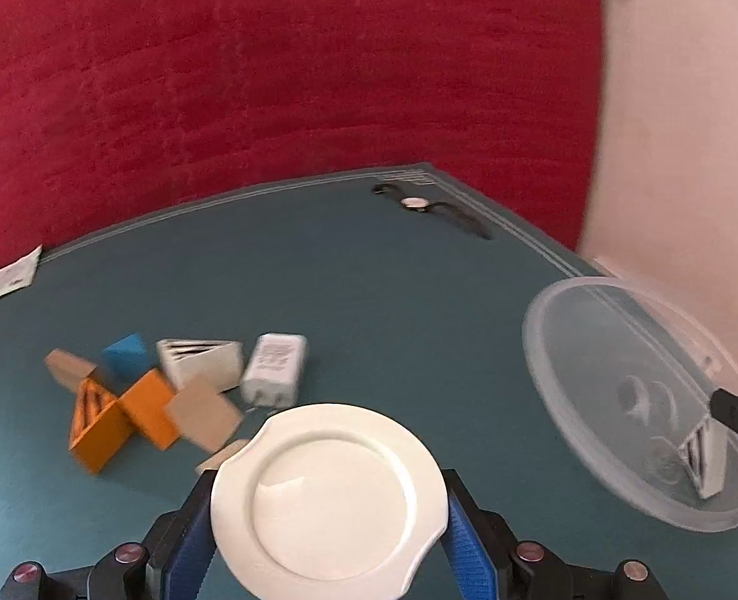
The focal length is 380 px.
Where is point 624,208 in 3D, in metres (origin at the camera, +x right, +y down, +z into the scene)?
(0.618, -0.253, 0.775)

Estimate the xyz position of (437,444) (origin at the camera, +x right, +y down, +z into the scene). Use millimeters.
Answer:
(40, 79, 204)

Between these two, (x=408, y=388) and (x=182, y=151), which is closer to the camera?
(x=408, y=388)

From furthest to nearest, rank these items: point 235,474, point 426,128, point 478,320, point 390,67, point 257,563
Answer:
1. point 426,128
2. point 390,67
3. point 478,320
4. point 235,474
5. point 257,563

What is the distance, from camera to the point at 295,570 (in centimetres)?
7.9

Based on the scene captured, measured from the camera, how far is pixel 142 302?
31.5cm

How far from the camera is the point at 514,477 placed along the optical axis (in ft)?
0.607

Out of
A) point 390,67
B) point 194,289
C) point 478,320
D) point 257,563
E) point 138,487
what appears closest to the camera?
point 257,563

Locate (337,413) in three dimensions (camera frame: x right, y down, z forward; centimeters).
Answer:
(-1.0, 3.6, 11.8)

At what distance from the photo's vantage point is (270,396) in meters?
0.217

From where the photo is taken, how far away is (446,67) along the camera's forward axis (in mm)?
563

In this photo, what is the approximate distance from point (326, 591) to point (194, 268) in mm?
347

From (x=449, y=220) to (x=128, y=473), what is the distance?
1.355 ft

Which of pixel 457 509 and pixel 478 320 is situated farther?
pixel 478 320

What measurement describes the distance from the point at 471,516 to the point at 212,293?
29.6 centimetres

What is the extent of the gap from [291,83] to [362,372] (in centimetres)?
45.8

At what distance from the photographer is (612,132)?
738 millimetres

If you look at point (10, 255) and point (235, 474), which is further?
point (10, 255)

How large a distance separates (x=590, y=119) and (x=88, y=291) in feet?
3.292

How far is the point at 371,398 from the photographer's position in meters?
0.231

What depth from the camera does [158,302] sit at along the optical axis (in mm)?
315

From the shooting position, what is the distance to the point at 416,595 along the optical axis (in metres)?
0.134

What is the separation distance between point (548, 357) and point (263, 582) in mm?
214
